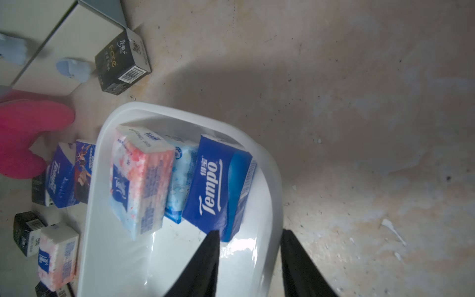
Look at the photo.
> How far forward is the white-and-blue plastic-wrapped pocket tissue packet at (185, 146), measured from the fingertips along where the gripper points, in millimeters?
46 millimeters
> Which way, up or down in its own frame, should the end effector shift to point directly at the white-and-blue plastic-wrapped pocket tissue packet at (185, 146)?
up
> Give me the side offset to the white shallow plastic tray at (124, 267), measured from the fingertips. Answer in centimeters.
left by 12.5 centimeters
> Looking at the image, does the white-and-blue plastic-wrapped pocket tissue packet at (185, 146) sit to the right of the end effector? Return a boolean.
false
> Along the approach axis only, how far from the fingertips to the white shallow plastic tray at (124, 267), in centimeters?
3.9 centimeters
